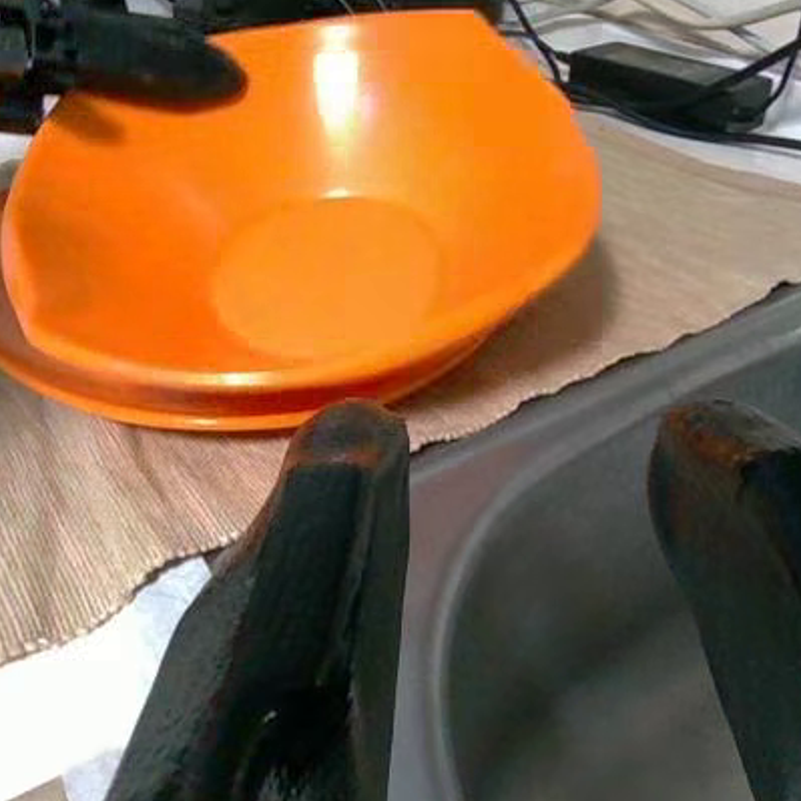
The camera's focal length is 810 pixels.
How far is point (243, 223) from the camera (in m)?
0.336
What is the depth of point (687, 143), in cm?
50.5
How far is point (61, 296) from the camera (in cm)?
25.1
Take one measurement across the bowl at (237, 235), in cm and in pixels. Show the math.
Actual span ≈ 19.5 cm
Edges: (9, 291), (590, 149)
Apparent span = √((590 − 9)² + (291 − 149)²) = 598 px
